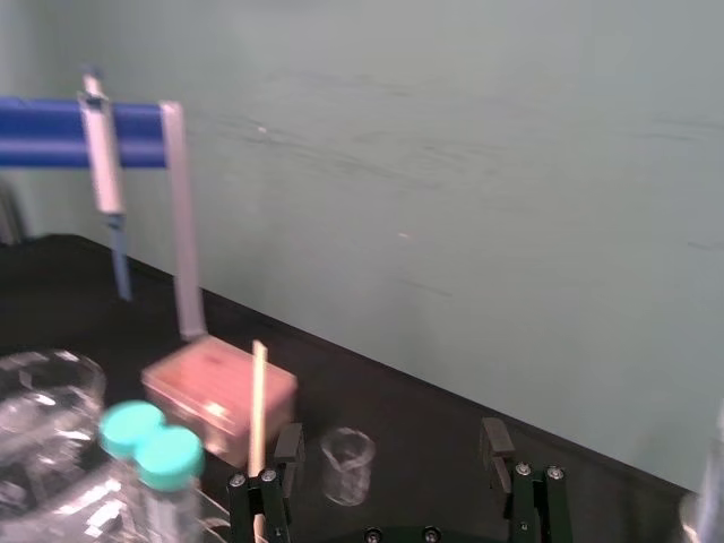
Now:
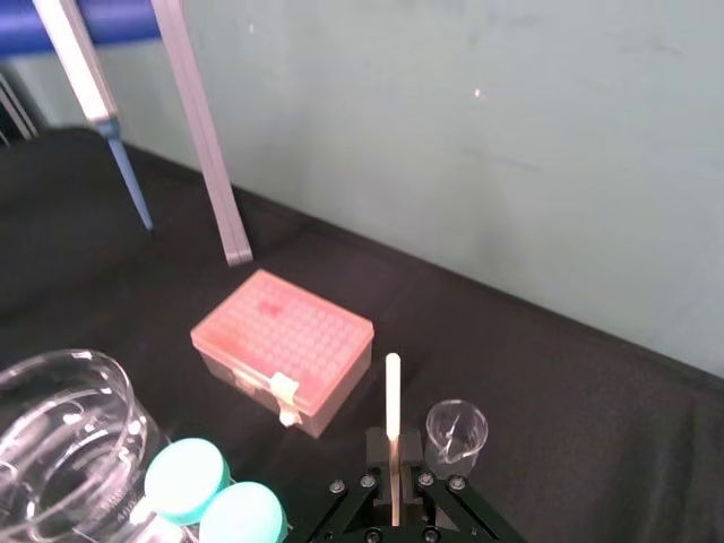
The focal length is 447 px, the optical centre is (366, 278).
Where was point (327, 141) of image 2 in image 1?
[284, 267]
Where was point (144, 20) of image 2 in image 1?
[157, 155]
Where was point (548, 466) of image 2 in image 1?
[425, 498]
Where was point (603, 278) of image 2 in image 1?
[510, 392]
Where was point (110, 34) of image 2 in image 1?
[132, 160]
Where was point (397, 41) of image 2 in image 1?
[344, 193]
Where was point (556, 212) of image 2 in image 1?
[467, 331]
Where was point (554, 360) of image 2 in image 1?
[441, 423]
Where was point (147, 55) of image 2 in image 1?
[143, 190]
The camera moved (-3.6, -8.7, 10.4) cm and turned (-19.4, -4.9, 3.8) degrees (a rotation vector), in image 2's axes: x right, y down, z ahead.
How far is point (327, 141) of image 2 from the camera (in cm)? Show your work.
Match in image 1: (284, 267)
Lens distortion: small
Corrected for the turn = (284, 267) rotated by (19.4, 4.9, -3.8) degrees = (313, 114)
Shift in y = 114 − 141 = -27 px
Pixels from centre = 114 − 278 = -164 px
Depth = (focal length × move down − pixels from centre × move ahead) / shift = (447 × (-8.7) − (-164) × 10.4) / (-27) = (-3888.9 − (-1705.6)) / (-27) = -2183.3 / (-27) = 80.9 cm
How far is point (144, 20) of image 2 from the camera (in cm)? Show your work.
Match in image 1: (157, 155)
Lens distortion: small
Corrected for the turn = (157, 155) rotated by (19.4, 4.9, -3.8) degrees = (159, -7)
Shift in y = -7 − 20 = -27 px
Pixels from centre = -7 − 278 = -285 px
Depth = (focal length × move down − pixels from centre × move ahead) / shift = (447 × (-8.7) − (-285) × 10.4) / (-27) = (-3888.9 − (-2964)) / (-27) = -924.9 / (-27) = 34.3 cm
